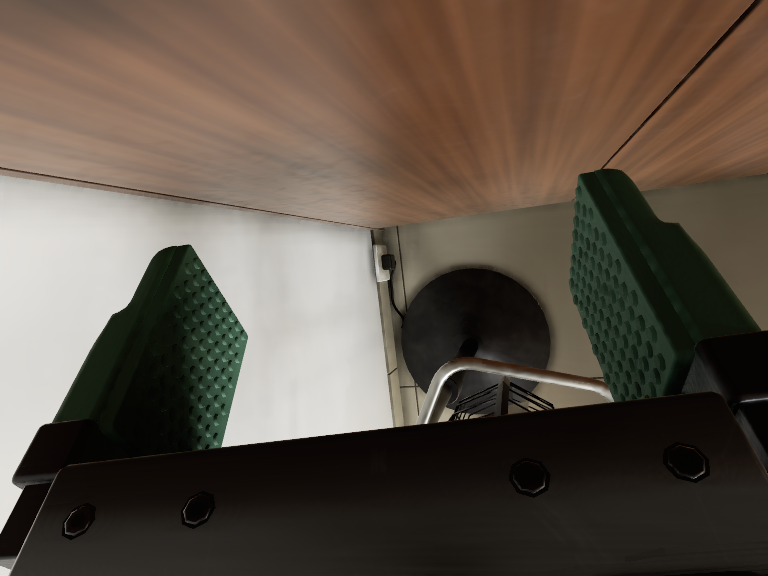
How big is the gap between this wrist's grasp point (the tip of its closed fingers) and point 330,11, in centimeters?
10.1

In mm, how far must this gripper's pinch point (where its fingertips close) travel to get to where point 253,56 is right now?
123

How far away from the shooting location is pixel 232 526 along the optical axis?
2.47 inches

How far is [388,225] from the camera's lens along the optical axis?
105.4cm

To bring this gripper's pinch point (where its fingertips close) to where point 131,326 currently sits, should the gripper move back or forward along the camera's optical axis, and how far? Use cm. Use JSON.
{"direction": "back", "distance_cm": 2.6}

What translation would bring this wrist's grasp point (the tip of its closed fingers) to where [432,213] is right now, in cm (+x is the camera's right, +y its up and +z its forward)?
(8.8, 13.2, 77.6)

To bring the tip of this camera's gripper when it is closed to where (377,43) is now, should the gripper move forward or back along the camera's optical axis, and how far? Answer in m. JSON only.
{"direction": "forward", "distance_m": 0.068}

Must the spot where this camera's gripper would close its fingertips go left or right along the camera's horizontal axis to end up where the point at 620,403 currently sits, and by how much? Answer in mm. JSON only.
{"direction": "right", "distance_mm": 29}

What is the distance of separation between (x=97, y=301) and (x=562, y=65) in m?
0.371

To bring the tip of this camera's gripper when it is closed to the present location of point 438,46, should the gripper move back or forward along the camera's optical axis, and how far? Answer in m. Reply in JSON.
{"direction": "forward", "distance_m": 0.078}

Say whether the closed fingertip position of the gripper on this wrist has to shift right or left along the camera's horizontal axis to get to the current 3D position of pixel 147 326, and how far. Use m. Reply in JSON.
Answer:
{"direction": "left", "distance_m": 0.052}

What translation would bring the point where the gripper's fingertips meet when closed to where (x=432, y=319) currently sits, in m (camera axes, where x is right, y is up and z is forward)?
(0.111, -0.079, 1.005)

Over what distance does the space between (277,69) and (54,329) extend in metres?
0.269

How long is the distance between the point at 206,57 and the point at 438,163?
0.947ft

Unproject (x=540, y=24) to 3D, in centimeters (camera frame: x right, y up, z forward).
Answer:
(6.4, 10.7, 19.9)

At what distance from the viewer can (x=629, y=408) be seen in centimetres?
6.3

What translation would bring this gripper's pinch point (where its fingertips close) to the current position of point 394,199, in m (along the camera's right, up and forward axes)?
(0.013, 0.114, 0.531)

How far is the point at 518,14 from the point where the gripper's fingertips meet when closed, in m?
0.126

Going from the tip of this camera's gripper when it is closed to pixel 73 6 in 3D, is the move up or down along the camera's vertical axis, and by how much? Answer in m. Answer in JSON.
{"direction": "up", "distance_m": 0.081}

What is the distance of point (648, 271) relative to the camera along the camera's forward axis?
0.087 m
